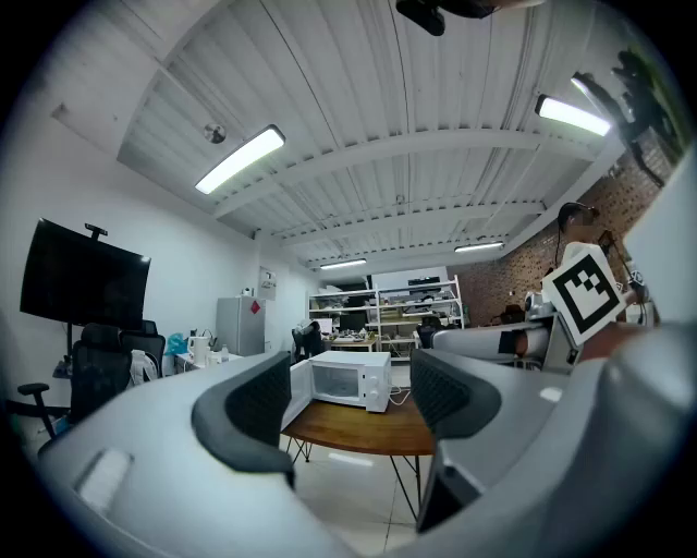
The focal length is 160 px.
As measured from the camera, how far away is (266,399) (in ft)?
0.190

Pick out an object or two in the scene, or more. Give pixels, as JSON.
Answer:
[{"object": "microwave", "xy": [351, 380]}]

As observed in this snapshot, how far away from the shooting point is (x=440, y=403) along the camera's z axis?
0.177 feet
